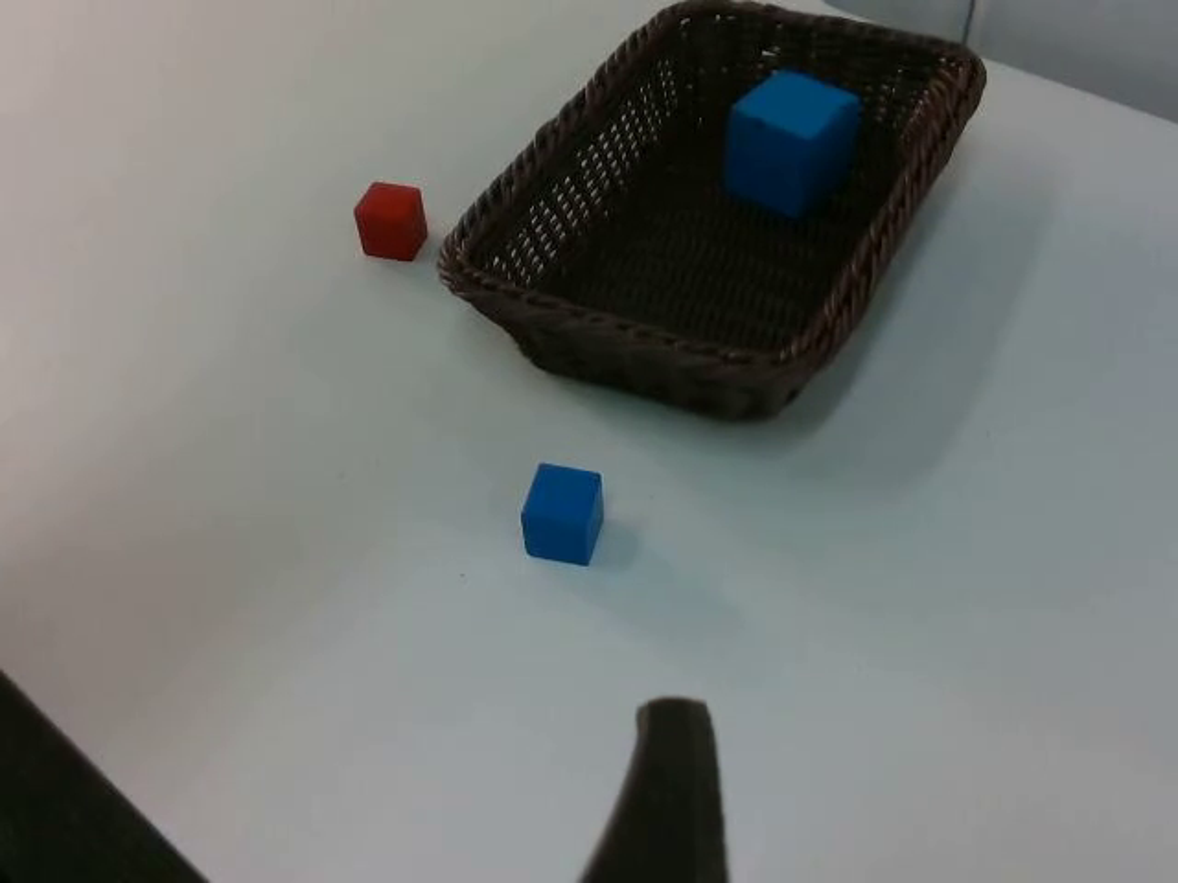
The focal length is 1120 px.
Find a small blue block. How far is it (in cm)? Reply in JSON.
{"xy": [562, 516], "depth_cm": 46.3}
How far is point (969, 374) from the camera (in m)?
0.548
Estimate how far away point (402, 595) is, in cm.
47.3
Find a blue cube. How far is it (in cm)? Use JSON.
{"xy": [796, 127], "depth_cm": 57.1}
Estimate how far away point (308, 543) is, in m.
0.493
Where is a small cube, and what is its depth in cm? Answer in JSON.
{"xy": [391, 212], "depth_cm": 60.2}
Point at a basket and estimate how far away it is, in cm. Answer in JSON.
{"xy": [608, 249], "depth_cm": 60.0}
